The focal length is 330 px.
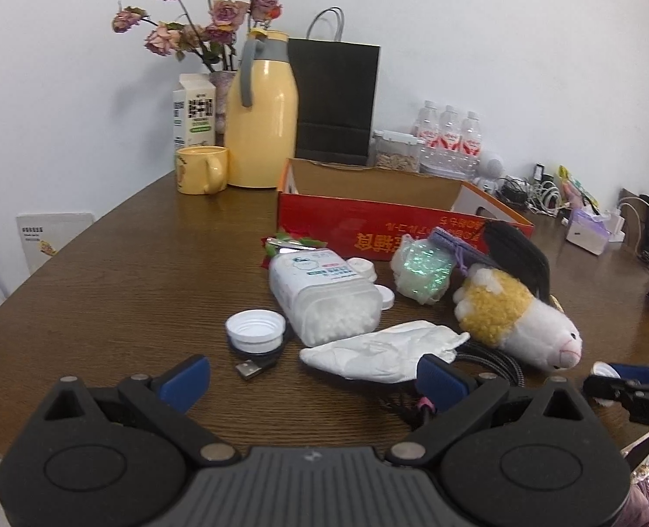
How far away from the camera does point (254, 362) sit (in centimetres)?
20.8

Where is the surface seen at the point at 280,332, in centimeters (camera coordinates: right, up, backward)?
(-3.0, -4.7, -21.9)

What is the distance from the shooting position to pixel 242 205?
0.505 m

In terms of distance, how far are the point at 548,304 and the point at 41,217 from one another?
134.1 centimetres

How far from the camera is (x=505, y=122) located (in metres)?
0.771

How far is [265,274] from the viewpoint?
321mm

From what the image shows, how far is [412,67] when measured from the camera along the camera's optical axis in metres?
0.711

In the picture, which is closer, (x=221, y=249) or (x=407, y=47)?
(x=221, y=249)

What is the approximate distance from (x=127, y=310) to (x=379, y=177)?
44.4 centimetres

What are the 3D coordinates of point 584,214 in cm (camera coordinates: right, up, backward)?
(58.8, 11.8, -55.6)

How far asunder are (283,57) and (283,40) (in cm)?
3.6

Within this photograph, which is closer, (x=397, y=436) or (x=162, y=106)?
(x=397, y=436)

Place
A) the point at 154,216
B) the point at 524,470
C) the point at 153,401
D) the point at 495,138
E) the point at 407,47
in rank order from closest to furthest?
1. the point at 524,470
2. the point at 153,401
3. the point at 154,216
4. the point at 407,47
5. the point at 495,138

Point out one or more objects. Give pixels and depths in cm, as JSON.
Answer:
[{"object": "yellow thermos", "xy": [262, 117], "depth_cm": 53.2}, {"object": "white cloth", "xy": [382, 352], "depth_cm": 18.3}]

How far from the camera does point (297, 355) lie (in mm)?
226

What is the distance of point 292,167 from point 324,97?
9.72 inches

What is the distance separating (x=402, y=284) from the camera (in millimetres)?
289

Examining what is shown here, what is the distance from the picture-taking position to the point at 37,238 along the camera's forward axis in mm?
846
